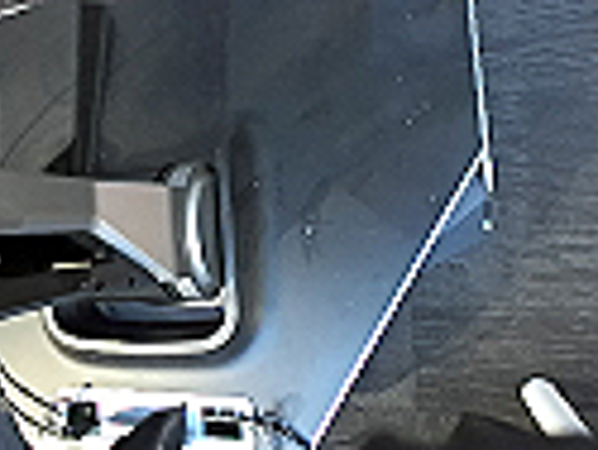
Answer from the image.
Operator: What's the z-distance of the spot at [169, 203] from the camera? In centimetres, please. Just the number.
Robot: 30.7
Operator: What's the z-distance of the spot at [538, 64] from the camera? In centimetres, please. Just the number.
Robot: 64.6
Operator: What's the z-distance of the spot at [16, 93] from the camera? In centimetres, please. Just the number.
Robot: 47.9
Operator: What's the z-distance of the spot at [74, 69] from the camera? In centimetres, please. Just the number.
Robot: 46.7
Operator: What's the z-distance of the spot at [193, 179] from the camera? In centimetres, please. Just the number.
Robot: 34.6
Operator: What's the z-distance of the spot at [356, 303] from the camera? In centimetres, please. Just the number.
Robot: 38.4
